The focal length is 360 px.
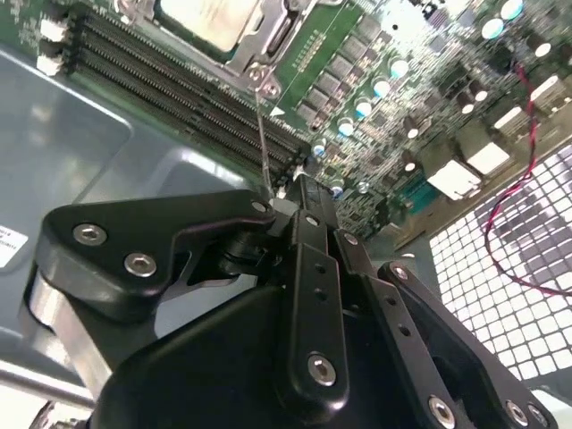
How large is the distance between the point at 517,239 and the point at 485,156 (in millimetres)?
44

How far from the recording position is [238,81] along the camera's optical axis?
0.637ft

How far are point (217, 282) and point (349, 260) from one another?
0.139 feet

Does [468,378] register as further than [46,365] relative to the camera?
No

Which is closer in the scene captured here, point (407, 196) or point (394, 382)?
point (394, 382)

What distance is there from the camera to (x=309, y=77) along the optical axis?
7.45 inches

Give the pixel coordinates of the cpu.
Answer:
[204,12]

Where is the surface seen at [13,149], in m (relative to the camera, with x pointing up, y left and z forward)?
(0.029, 0.128, 0.166)

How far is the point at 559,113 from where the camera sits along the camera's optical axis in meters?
0.166

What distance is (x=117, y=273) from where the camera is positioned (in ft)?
0.223

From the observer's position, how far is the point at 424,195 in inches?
8.64

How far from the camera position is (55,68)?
18.6cm

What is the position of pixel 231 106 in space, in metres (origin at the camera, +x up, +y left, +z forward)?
(0.061, 0.031, 0.206)

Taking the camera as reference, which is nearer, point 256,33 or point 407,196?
point 256,33

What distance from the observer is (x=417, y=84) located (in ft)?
0.605

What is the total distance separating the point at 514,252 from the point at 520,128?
0.217 ft

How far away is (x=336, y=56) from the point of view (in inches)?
6.88

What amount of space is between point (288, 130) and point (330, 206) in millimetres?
82
